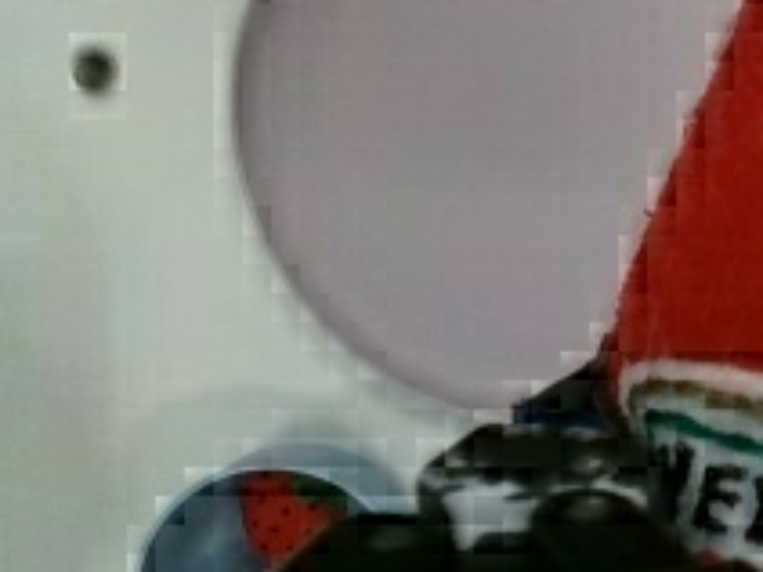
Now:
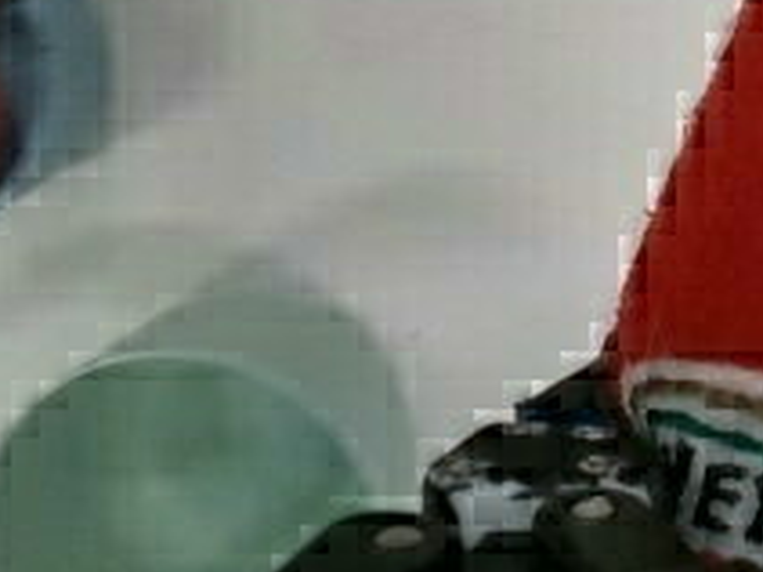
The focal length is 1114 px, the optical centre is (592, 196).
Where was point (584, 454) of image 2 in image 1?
on the gripper
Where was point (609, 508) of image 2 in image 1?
on the gripper
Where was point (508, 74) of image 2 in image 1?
out of view
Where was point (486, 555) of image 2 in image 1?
on the gripper
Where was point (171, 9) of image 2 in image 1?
out of view
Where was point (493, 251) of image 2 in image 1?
out of view
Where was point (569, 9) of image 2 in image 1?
out of view
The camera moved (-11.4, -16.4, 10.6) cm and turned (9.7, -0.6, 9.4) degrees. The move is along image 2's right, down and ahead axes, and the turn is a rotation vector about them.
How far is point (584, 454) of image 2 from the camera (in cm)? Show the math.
Match in image 1: it moves with the camera, so can't triangulate
Depth ~ 12.1 cm
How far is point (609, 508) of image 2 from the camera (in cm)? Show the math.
Match in image 1: it moves with the camera, so can't triangulate
Depth ~ 10.8 cm
